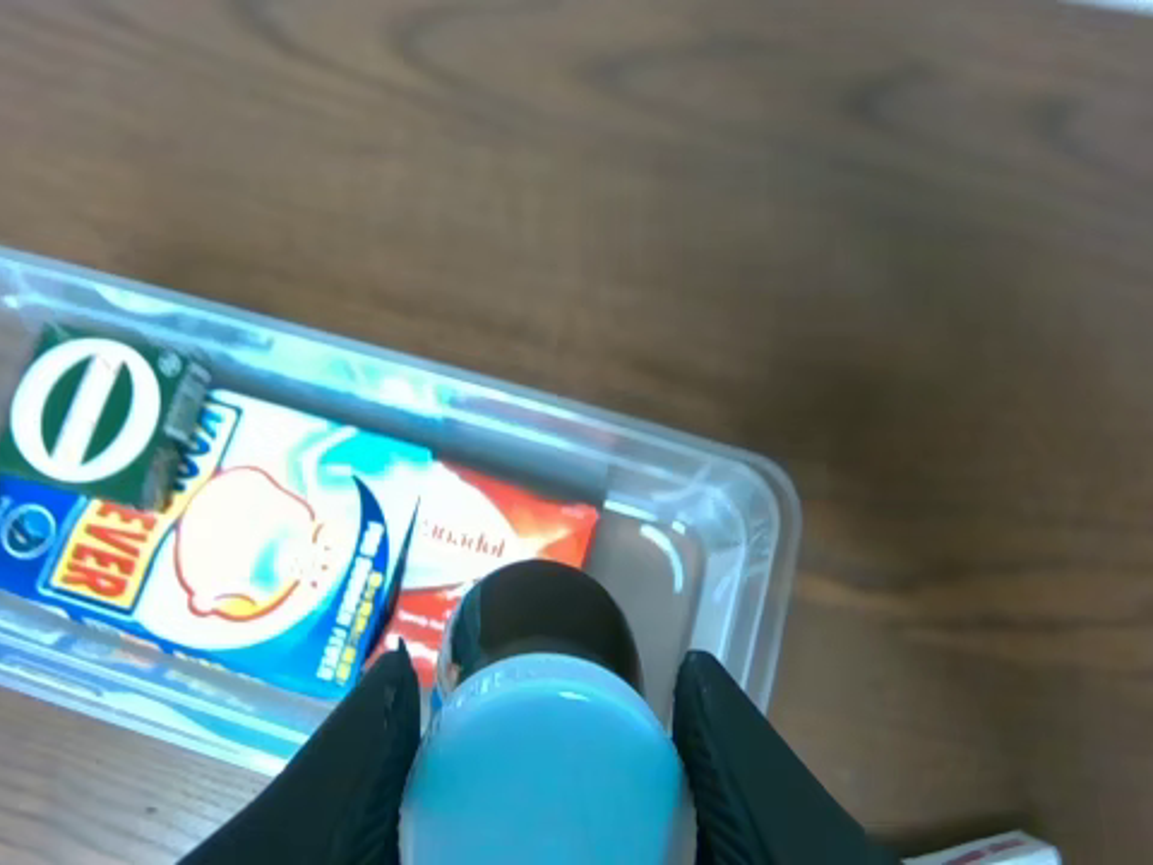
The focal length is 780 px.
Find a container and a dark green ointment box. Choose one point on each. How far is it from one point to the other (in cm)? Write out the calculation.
Container: at (693, 551), depth ≈ 33.9 cm
Dark green ointment box: at (102, 424), depth ≈ 29.6 cm
Gap in the image plane ≈ 23.9 cm
Depth gap = 33.9 - 29.6 = 4.3 cm
Straight-line distance = √(gap in the image plane² + depth gap²) = √(23.9² + 4.3²) = 24.3 cm
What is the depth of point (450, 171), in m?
0.390
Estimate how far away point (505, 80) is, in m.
0.403
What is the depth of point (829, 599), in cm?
33.3
